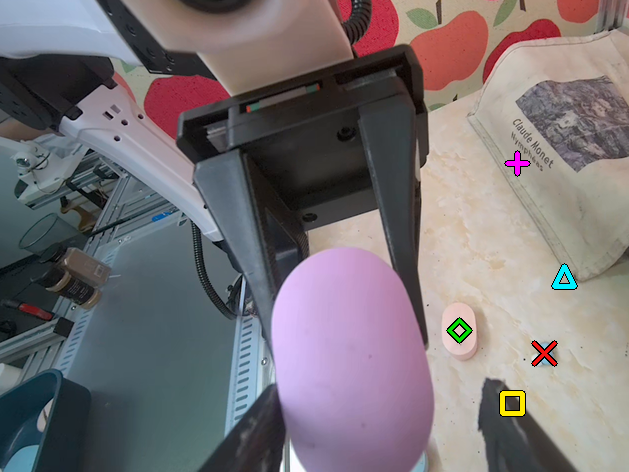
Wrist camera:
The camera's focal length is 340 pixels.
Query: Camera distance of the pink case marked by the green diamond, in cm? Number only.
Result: 37.3
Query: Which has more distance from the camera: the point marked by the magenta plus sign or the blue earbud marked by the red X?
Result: point marked by the magenta plus sign
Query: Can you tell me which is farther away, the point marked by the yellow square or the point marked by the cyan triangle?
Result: point marked by the cyan triangle
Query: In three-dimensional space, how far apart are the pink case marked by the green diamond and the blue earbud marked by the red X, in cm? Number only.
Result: 9.1
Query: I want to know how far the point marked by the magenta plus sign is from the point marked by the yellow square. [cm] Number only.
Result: 48.1
